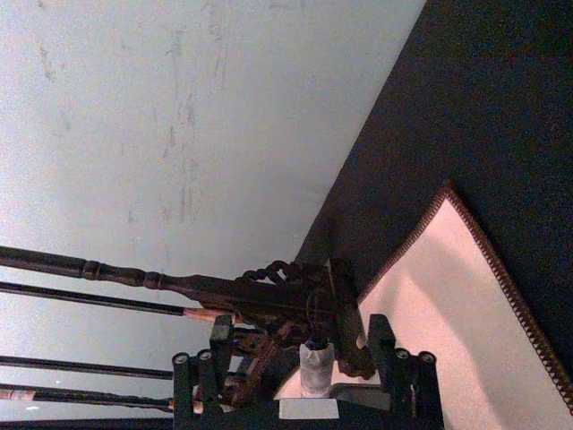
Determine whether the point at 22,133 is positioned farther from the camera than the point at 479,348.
Yes.

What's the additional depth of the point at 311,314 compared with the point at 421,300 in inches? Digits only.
2.2

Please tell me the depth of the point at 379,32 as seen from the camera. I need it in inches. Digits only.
11.4

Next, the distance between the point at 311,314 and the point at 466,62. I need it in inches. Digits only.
7.8

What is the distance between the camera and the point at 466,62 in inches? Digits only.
8.3

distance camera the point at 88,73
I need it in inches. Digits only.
11.9

